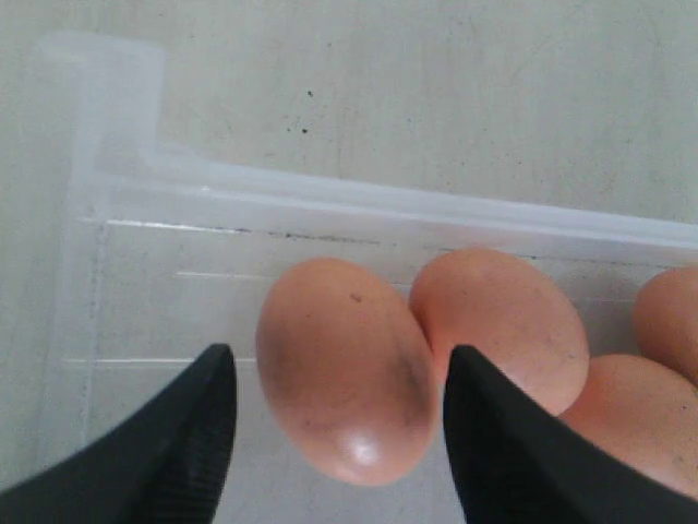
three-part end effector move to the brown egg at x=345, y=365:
Right: 0.0 in / up: 0.2 in / back: 0.1 in.
